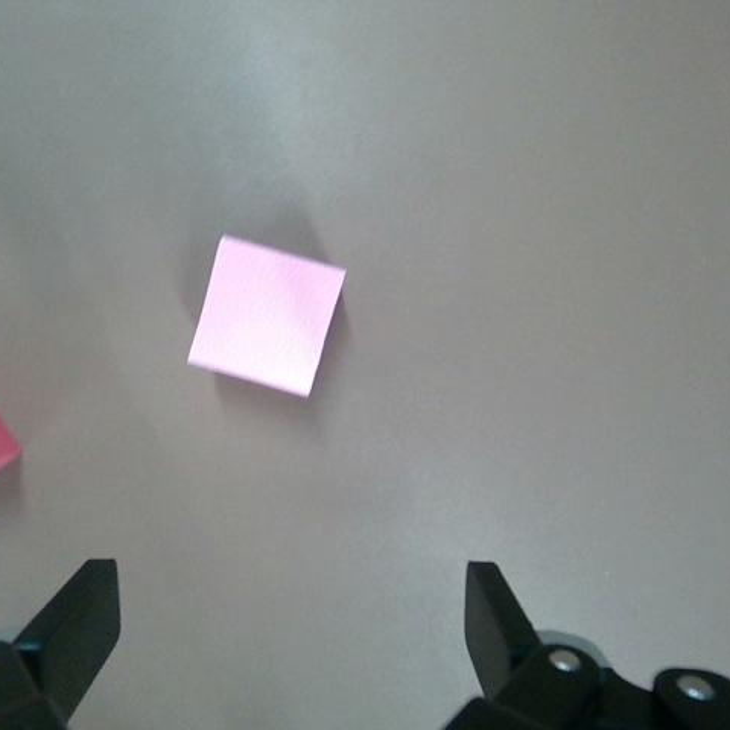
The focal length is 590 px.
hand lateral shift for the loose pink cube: left by 0.017 metres
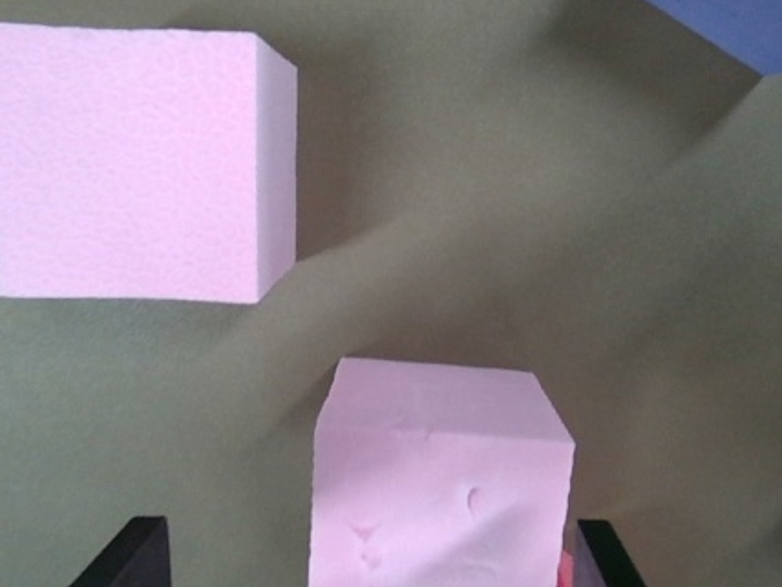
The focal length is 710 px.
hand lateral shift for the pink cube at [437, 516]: right by 0.016 metres
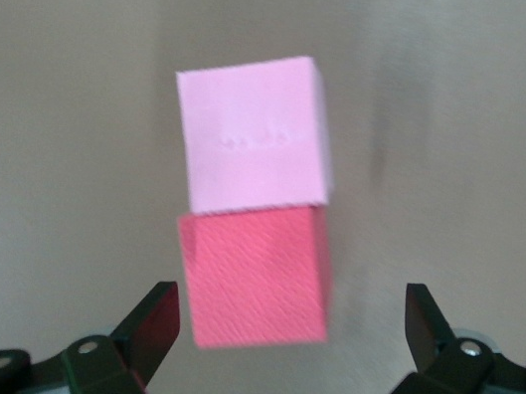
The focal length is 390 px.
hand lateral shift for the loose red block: left by 0.017 metres
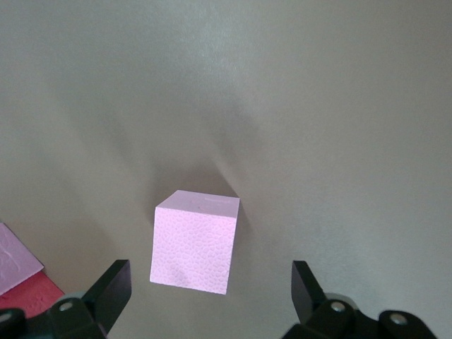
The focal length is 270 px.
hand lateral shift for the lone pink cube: left by 0.016 metres
